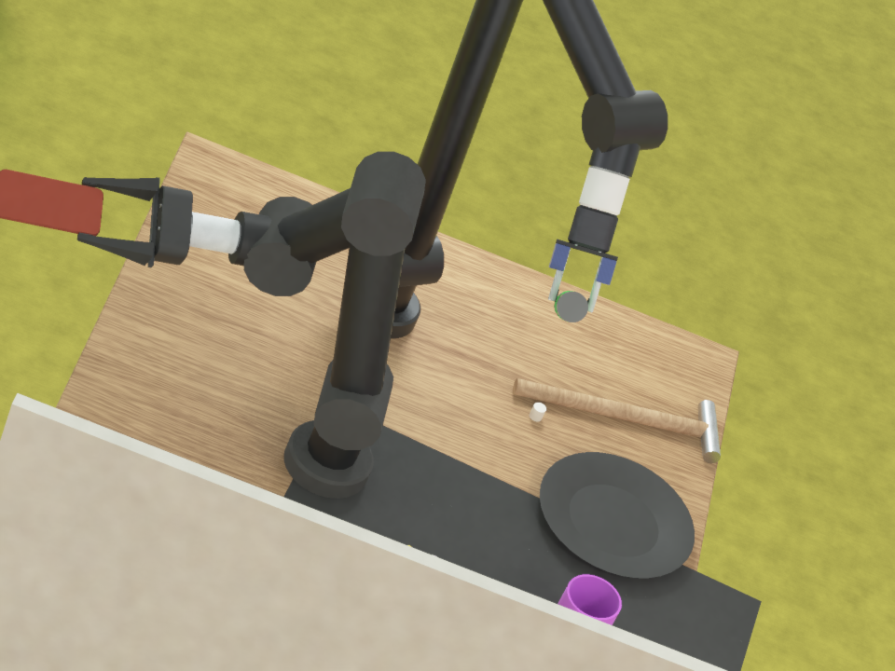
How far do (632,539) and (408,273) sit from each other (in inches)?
20.11

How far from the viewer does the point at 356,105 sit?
6.197 meters

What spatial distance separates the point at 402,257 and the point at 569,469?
56.6 cm

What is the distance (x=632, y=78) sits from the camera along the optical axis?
21.677ft

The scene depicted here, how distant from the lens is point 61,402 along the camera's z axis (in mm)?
3937

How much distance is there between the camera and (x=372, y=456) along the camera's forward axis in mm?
4012

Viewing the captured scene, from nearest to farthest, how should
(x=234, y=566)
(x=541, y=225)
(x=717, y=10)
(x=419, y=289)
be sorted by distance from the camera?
(x=234, y=566)
(x=419, y=289)
(x=541, y=225)
(x=717, y=10)

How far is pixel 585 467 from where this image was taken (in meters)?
4.168

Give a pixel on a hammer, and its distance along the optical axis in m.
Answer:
(632, 414), 4.273 m

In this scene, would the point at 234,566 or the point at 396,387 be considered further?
the point at 396,387

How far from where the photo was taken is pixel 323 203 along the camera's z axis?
12.313 feet

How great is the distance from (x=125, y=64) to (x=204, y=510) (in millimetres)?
2843

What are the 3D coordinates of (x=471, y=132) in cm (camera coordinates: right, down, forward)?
(3.4, -29.0, 403.2)

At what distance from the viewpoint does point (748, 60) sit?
681.8 centimetres

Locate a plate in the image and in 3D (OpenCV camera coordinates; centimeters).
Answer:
(617, 514), at (24.9, 26.3, 413.1)

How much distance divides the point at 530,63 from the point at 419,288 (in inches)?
88.49

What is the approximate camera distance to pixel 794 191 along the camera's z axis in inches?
255.81

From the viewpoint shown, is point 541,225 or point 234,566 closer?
point 234,566

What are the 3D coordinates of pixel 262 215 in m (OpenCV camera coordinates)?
(-0.253, -0.164, 3.852)
